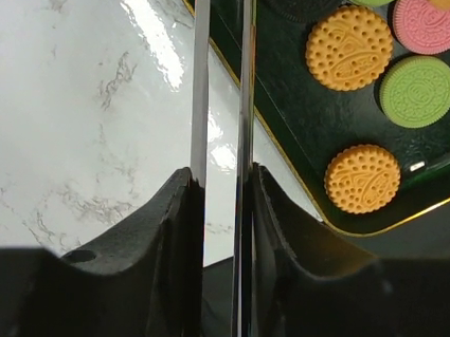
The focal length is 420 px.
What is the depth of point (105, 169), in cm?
27.8
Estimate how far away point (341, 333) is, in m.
0.04
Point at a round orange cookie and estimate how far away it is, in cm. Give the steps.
Location: (362, 175)
Edges: (325, 179), (399, 179)
Size in the image = 399 − 325 = 74 px
Actual size ≈ 4.7 cm
Depth = focal length × actual size / size in the image = 420 × 4.7 / 74 = 26.7 cm
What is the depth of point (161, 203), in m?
0.11
